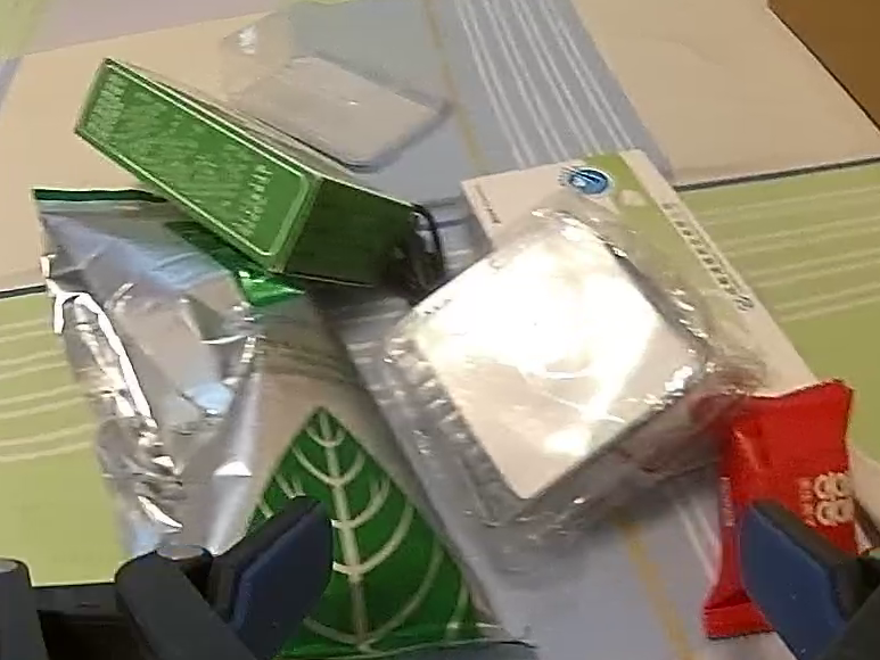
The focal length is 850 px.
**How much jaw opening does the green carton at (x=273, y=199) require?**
About 0.032 meters.

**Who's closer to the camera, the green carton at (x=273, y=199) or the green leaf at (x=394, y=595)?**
The green leaf.

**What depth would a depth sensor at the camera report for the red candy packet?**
About 0.209 meters.

